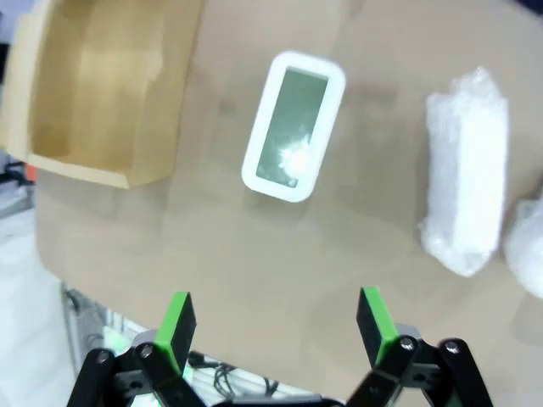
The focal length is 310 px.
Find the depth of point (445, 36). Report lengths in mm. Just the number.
263
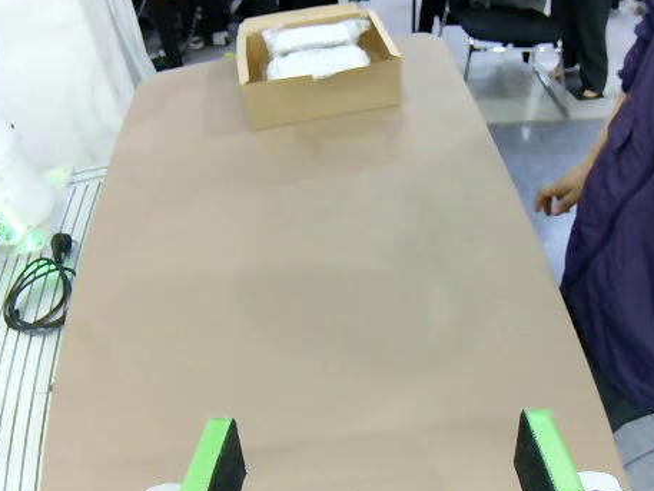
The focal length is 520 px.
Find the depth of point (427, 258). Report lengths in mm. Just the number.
599
